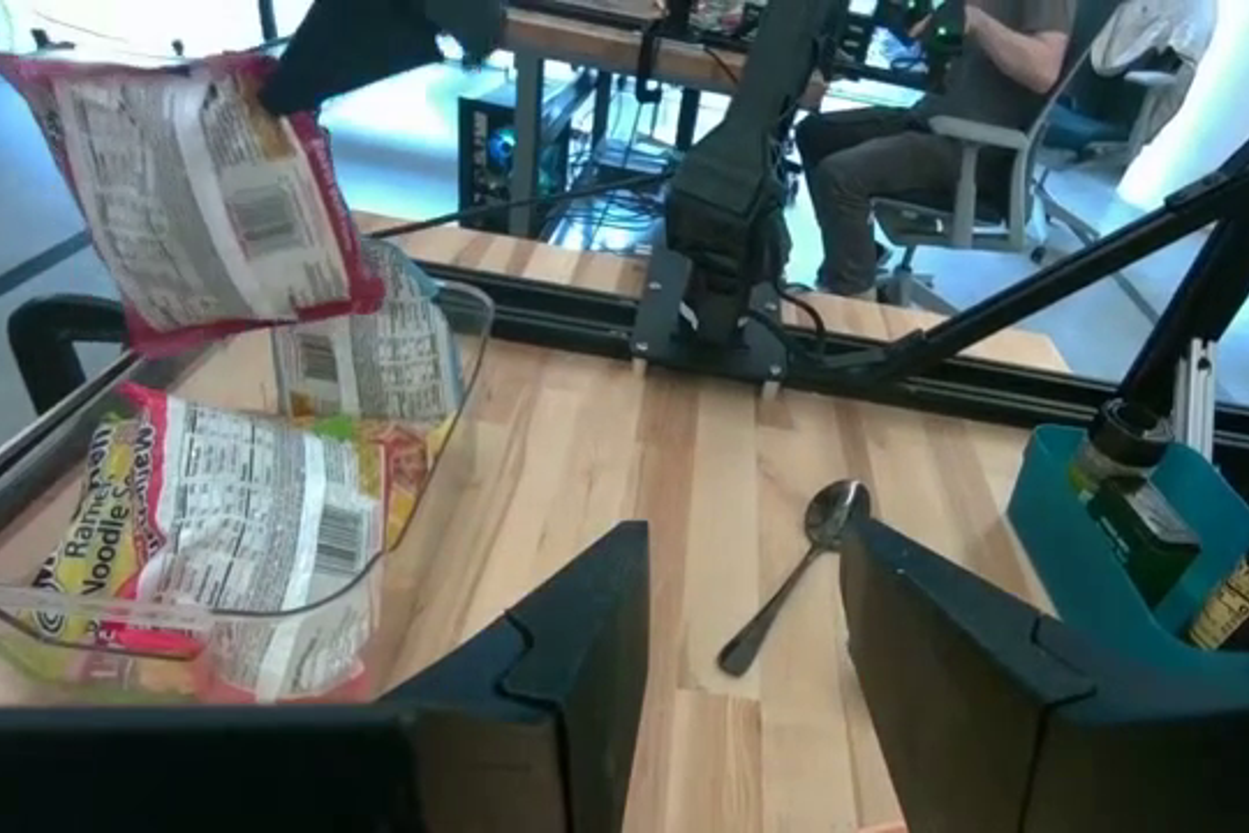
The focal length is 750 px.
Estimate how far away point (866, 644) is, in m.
0.096
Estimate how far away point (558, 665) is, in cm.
6.4
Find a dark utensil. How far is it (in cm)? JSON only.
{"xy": [836, 500], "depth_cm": 49.1}
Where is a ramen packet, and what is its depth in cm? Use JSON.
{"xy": [200, 174], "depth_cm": 29.9}
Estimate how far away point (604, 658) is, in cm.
7.1
